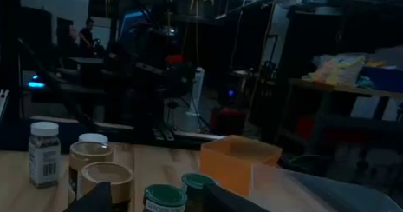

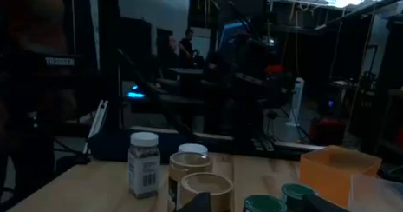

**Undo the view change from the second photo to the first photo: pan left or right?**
left

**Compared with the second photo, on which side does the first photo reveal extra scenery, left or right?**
right

